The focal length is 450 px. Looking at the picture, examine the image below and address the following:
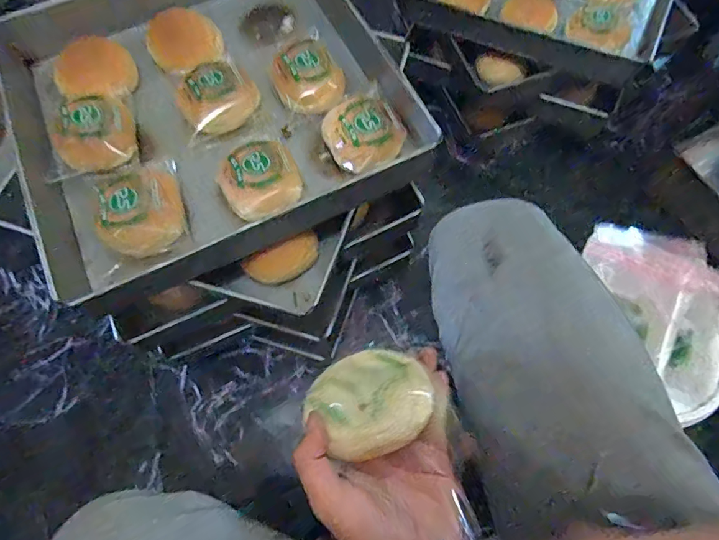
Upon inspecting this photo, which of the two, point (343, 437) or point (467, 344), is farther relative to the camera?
point (467, 344)

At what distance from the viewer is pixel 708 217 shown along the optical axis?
756 mm

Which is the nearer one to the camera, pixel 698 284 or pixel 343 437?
pixel 343 437

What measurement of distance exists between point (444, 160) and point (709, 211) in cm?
46.9

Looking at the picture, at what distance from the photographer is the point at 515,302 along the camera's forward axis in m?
0.410

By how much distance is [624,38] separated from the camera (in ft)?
2.431

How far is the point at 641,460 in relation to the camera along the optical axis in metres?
0.360

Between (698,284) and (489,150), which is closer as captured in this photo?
(698,284)

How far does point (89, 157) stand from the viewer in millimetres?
499

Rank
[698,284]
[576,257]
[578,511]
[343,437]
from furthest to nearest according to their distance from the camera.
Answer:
1. [698,284]
2. [576,257]
3. [578,511]
4. [343,437]

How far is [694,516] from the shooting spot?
33.9 cm

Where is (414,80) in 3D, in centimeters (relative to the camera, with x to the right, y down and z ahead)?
(10.9, -37.4, 88.0)

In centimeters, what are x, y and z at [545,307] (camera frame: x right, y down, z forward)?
(16.9, 3.4, 40.5)

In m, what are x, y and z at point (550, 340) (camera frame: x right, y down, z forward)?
(0.172, 0.063, 0.400)

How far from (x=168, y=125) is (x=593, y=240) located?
24.04 inches

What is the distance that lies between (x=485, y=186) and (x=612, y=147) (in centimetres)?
24.0

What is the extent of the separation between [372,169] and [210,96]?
8.35 inches

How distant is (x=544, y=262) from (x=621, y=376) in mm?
116

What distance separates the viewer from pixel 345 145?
0.502 metres

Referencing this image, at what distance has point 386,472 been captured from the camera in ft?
1.071

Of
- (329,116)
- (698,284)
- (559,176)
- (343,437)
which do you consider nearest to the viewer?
(343,437)

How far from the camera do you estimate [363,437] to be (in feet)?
1.020

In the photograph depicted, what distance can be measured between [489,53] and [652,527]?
0.743 meters
